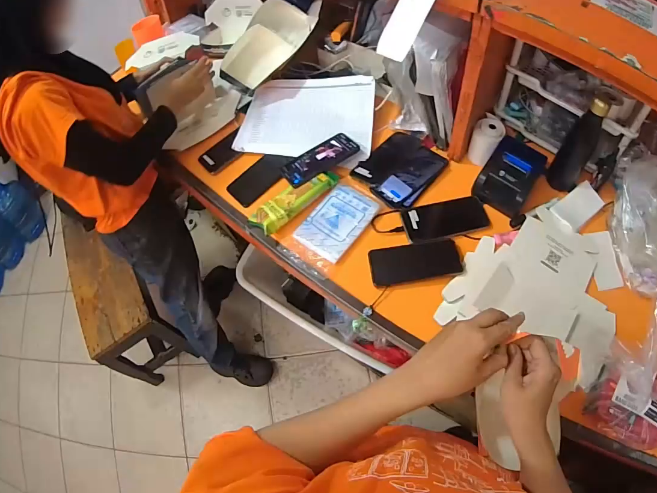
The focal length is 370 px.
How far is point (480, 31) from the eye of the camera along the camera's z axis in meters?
0.476

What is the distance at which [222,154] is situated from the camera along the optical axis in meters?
0.818

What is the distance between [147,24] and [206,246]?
3.171 ft

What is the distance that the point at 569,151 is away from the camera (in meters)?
0.619

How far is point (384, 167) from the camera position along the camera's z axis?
74.8 cm

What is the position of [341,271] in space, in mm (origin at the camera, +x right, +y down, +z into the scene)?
(23, 43, 647)

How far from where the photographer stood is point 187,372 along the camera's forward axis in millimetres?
1434

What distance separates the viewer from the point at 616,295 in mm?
552

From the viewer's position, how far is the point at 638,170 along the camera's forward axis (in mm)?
517

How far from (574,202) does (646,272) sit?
0.225 meters

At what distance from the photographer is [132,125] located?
73.2 cm

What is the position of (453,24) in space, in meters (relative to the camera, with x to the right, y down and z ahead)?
(0.236, -0.443, 0.612)

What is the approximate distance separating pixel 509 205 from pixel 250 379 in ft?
3.591

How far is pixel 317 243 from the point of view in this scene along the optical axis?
67.5 centimetres

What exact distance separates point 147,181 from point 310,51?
0.598 m

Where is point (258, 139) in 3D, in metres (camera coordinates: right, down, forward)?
(-0.165, -0.237, 0.808)

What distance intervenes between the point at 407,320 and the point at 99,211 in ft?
2.218

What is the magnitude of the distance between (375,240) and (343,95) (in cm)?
35.8

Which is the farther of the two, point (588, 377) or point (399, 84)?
point (399, 84)
